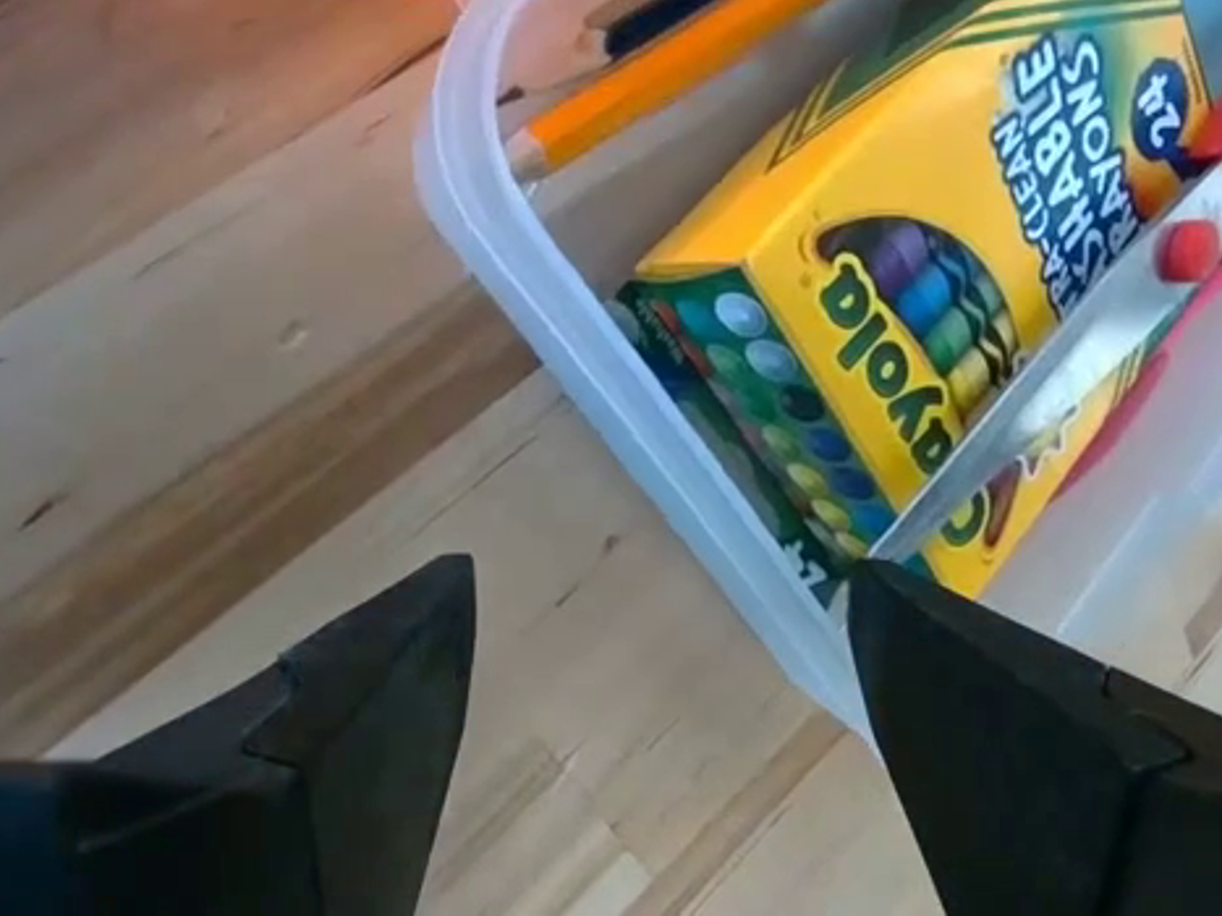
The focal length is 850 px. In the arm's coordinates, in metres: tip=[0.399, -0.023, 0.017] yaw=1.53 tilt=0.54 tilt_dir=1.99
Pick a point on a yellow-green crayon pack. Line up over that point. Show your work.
Yellow-green crayon pack: at (867, 276)
Spot straight below the gripper: (575, 551)
Offset right in the image ≈ 0.030 m
Offset up in the image ≈ 0.042 m
Image right, in the arm's axes = (cos(yaw), sin(yaw)) = (cos(1.53), sin(1.53)) = (0.041, 0.999)
Image up, in the arm's axes = (-sin(yaw), cos(yaw)) = (-0.999, 0.041)
Move = offset right * image right + offset up * image up = 0.030 * (0.041, 0.999) + 0.042 * (-0.999, 0.041) = (-0.041, 0.032) m
Goal = tip + move = (0.399, -0.023) + (-0.041, 0.032) = (0.358, 0.009) m
Length of the move = sqrt((-0.041)^2 + 0.032^2) = 0.052 m
Lined up before moving (within 0.02 m)? 0.052 >= 0.02, so no
